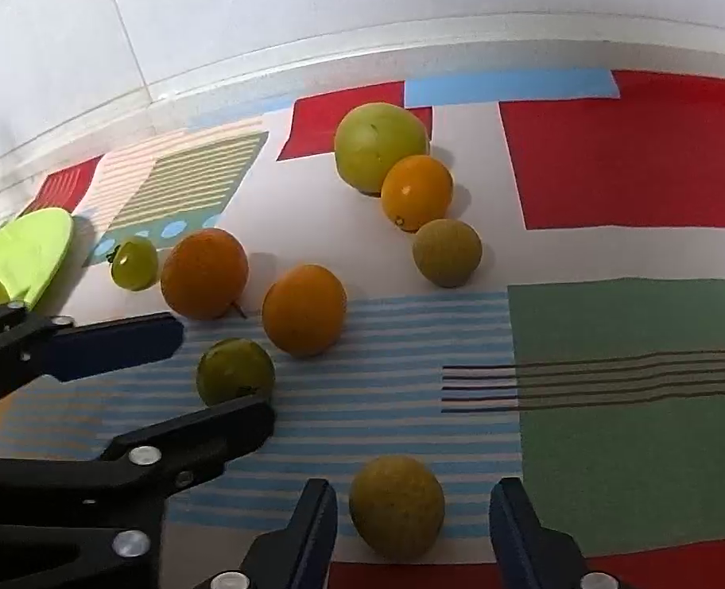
measured depth of the surface at 690,439: 4.9 inches
the surface at 412,276 camera distance: 8.3 inches
deeper object, the surface at 613,527 vs the surface at 484,337: The surface at 484,337
estimated 3D distance, the surface at 253,469 to the surface at 613,527: 4.6 inches
the surface at 253,469 camera depth: 6.1 inches
the surface at 357,389/the surface at 43,80 farther from lens: The surface at 43,80
Euclidean the surface at 412,276–the surface at 484,337: 1.9 inches
